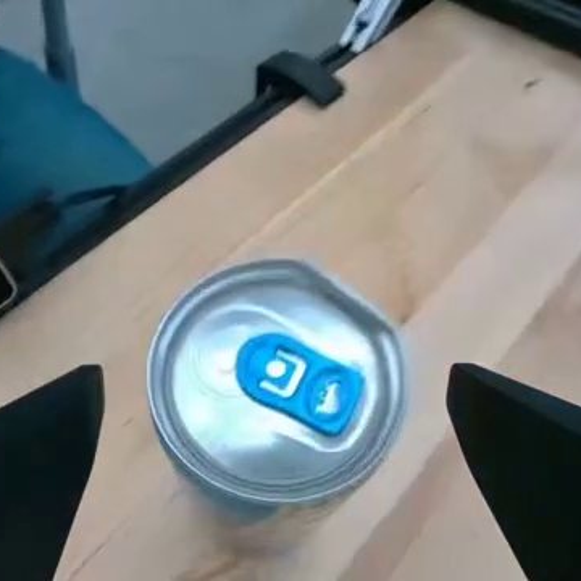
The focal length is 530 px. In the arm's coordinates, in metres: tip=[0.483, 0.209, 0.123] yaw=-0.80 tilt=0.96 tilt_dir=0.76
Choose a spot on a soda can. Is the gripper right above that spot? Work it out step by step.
Soda can: pixel (278, 365)
Going straight down, the gripper lands at: (282, 382)
Offset right in the picture ≈ -0.001 m
Offset up in the picture ≈ 0.001 m
Picture right, in the arm's axes = (cos(yaw), sin(yaw)) = (cos(-0.80), sin(-0.80)) = (0.697, -0.717)
Picture up, in the arm's axes = (-sin(yaw), cos(yaw)) = (0.717, 0.697)
Move = offset right × picture right + offset up × picture up = -0.001 × (0.697, -0.717) + 0.001 × (0.717, 0.697) = (0.000, 0.001) m
New position = tip + move = (0.483, 0.209) + (0.000, 0.001) = (0.483, 0.210) m
Distance to move = √(0.000² + 0.001²) = 0.001 m
Lined up (within 0.02 m)? 0.001 < 0.02, so yes
